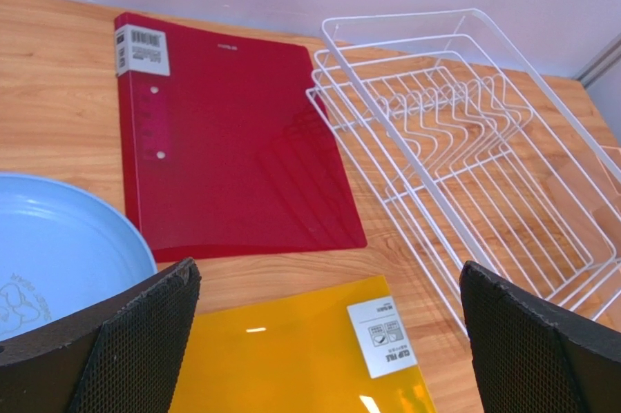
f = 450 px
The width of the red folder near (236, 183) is 9in.
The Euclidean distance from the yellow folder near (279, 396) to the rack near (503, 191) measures 17in.
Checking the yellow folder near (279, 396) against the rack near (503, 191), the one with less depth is the yellow folder.
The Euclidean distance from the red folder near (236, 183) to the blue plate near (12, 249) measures 8in.
